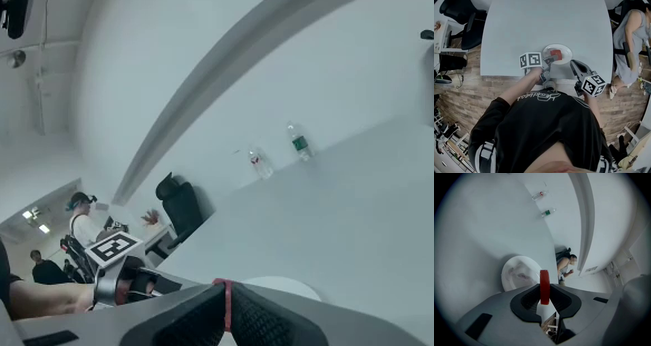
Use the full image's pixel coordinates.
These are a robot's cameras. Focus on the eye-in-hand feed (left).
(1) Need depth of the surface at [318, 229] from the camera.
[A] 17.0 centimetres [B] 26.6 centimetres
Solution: B
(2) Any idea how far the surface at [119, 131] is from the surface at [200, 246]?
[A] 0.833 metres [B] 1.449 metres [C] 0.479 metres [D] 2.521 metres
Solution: B
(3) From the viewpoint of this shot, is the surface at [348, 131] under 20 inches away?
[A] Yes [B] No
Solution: B
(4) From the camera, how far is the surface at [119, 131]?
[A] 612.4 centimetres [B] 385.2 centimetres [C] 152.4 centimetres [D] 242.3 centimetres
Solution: C
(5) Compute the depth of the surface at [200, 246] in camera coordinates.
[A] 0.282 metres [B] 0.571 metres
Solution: B
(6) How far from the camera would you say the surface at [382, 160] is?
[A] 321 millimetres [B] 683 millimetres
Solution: A
